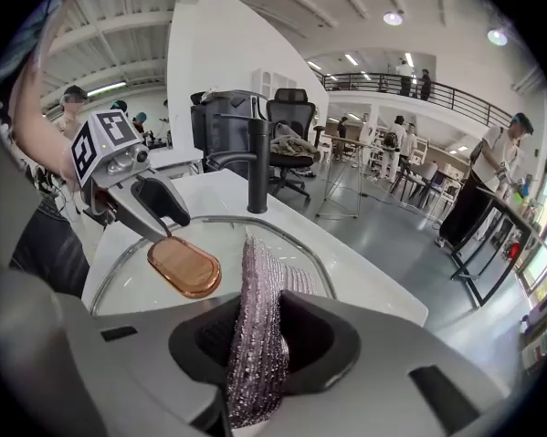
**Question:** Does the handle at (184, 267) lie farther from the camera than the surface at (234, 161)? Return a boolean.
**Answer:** False

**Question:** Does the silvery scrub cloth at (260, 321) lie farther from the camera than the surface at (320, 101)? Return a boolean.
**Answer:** False

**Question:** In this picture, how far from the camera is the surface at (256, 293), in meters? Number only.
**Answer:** 0.081

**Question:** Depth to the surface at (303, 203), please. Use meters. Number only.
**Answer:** 1.396

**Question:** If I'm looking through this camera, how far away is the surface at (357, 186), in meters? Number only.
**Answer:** 2.077

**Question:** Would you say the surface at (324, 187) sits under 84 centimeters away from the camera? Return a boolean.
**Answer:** False

